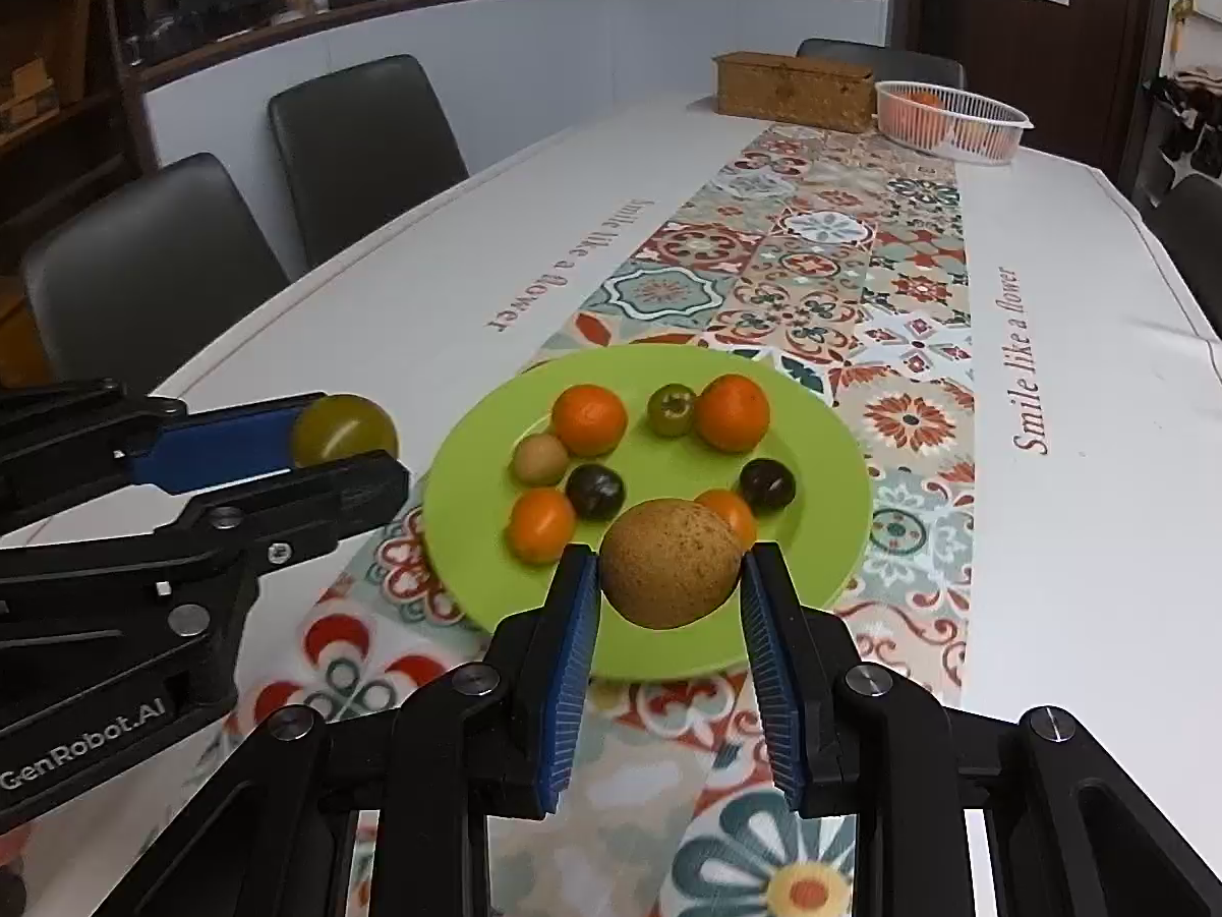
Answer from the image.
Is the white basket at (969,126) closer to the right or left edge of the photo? right
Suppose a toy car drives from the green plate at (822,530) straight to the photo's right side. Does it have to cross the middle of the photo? no
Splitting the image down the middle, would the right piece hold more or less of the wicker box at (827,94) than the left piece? more
